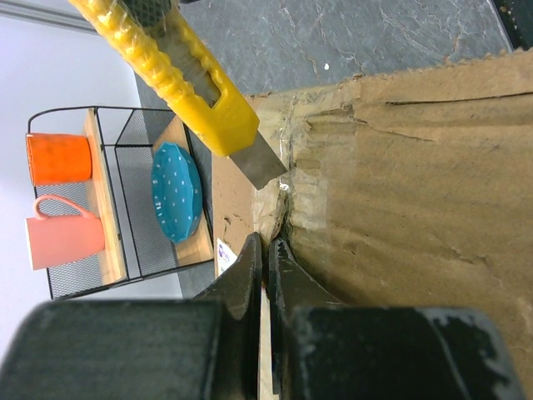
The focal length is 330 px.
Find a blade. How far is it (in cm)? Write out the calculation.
Position in the image: (258, 162)
Endpoints: (244, 174), (272, 151)
Size in pixels = √((272 - 244)² + (174 - 151)²) = 36 px
True size ≈ 1.3 cm
Distance from the camera = focal length × true size / size in pixels = 330 × 1.3 / 36 = 11.9 cm
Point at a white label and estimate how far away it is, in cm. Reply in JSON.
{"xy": [225, 256], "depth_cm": 19.2}
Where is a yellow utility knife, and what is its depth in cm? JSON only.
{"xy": [148, 31], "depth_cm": 8.7}
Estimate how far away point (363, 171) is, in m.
0.097
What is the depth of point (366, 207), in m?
0.098
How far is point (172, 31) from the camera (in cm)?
9.1
